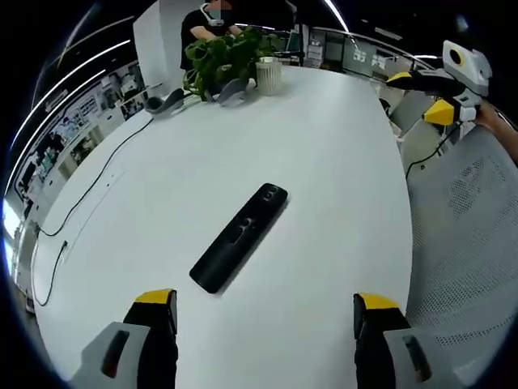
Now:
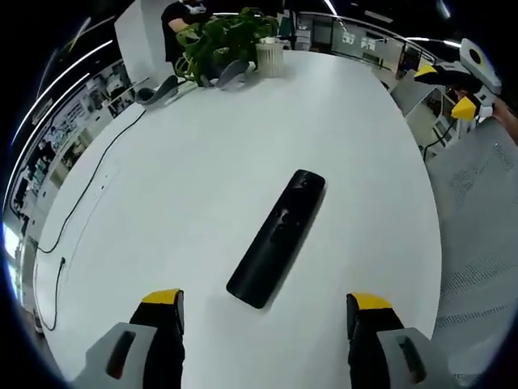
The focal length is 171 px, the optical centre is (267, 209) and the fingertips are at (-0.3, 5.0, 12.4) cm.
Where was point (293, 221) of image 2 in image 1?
[252, 227]
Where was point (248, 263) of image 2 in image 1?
[210, 258]
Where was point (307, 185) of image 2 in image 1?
[271, 197]
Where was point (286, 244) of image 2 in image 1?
[243, 245]
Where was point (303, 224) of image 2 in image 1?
[261, 230]
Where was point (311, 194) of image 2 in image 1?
[274, 205]
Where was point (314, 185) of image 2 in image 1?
[277, 198]
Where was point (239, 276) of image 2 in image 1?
[202, 267]
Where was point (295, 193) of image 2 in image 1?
[259, 203]
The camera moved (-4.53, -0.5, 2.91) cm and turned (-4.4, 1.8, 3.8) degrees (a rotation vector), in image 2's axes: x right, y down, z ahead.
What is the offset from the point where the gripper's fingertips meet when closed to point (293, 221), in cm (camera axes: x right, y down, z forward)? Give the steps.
Same point in image 1: (252, 227)
Lens distortion: small
With the camera's turn undone = (252, 227) rotated by (4.4, -1.8, -3.8) degrees = (247, 215)
Shift in x = 247 - 293 = -46 px
Pixels from centre = 247 - 267 = -20 px
Depth = (focal length * move right - pixels from centre * move ahead) / shift = (171 * (-4.53) - (-20) * 2.91) / (-46) = (-774.63 - (-58.2)) / (-46) = -716.43 / (-46) = 15.6 cm
Right of the camera = (x - centre x) * depth / focal length = (293 - 267) * 15.6 / 171 = 2.4 cm
Down from the camera = (y - centre y) * depth / focal length = (221 - 209) * 15.6 / 171 = 1.1 cm
Offset = (right, down, depth) - fingertips = (2.4, 1.1, 15.6) - (-0.3, 5.0, 12.4) = (2.7, -3.9, 3.2) cm
Is that point where the fingertips would close? no
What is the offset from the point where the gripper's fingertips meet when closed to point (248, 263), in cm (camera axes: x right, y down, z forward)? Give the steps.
Same point in image 1: (210, 258)
Lens distortion: too large to triangulate
Depth ~ 14.2 cm
Right of the camera ~ -1.7 cm
Down from the camera ~ 4.7 cm
Offset = (right, down, depth) - fingertips = (-1.7, 4.7, 14.2) - (-0.3, 5.0, 12.4) = (-1.4, -0.3, 1.8) cm
Is that point where the fingertips would close? no
